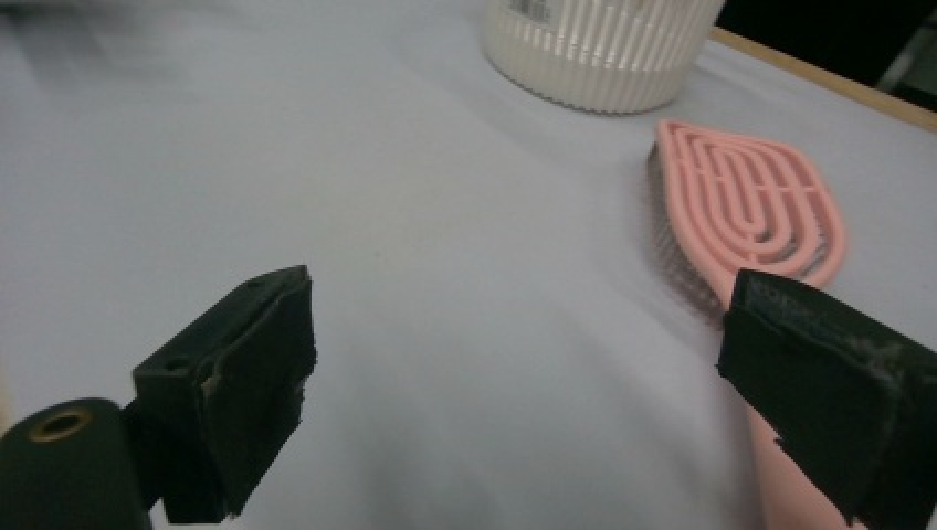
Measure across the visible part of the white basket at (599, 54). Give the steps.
Real size ≈ 13.1 cm
Edges: (489, 56), (695, 56)
Size in pixels = 695 − 489 = 206 px
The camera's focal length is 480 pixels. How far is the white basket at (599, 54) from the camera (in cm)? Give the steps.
Depth = focal length × real size ÷ size in pixels = 480 × 13.1 ÷ 206 = 30.5 cm
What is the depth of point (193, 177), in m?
0.234
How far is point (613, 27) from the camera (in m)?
0.268
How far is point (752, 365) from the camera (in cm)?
8.3
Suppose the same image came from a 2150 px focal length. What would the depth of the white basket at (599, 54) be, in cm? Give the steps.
Depth = focal length × real size ÷ size in pixels = 2150 × 13.1 ÷ 206 = 136.7 cm
